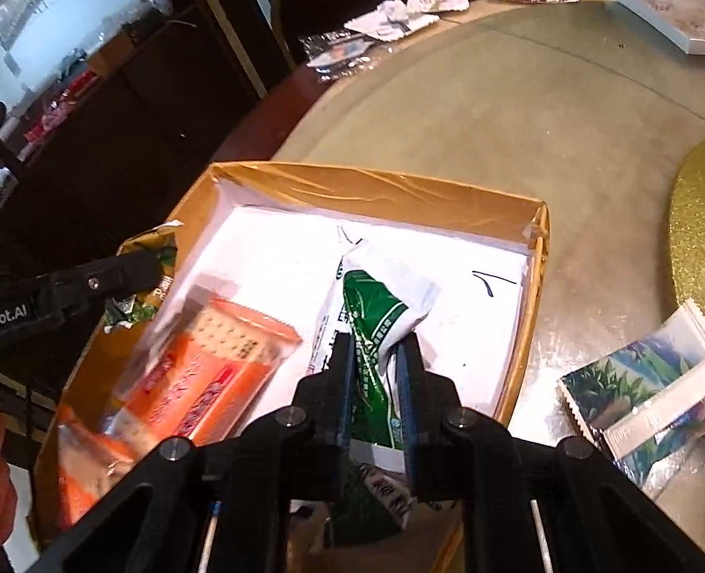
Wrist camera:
> Locate an orange cracker pack with one point. Write "n/a" for anything that's not in the picture.
<205, 368>
> Is a tea-picture packet in the frame? True or false?
true
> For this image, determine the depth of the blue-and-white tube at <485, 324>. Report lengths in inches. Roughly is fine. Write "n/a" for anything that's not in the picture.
n/a
> Which one is farther, camera-wise: the spot at pixel <86, 80> or the white-and-green sachet at <376, 307>? Write "n/a" for anything that's not in the picture.
the spot at pixel <86, 80>
